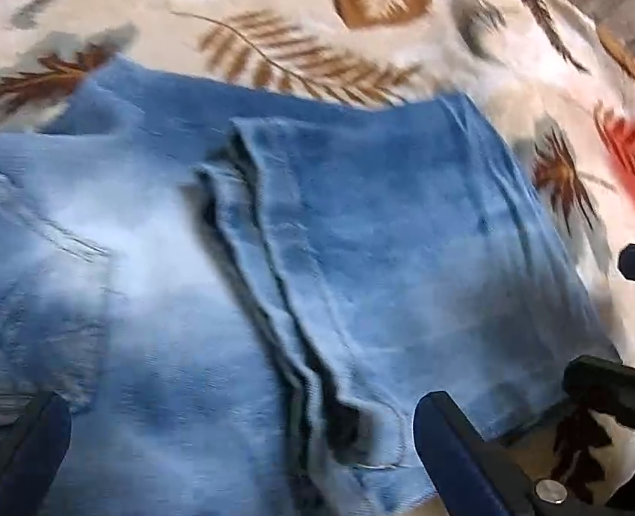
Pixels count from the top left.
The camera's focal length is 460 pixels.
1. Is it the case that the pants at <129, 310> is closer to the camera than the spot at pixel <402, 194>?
Yes
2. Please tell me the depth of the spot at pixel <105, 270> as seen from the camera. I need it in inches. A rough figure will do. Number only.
6
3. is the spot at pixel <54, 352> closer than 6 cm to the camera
No
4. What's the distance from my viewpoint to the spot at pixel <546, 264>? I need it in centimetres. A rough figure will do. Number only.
21
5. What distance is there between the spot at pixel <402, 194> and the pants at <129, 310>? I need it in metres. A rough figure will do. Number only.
0.13
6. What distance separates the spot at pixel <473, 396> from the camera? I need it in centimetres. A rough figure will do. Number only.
16
